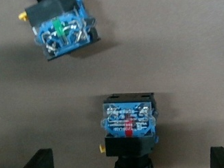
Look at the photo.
Give the two-axis move, ignoring depth, that centers the gripper on the yellow-capped button located at (130, 154). (in cm)
Left: 0 cm / down: 1 cm.

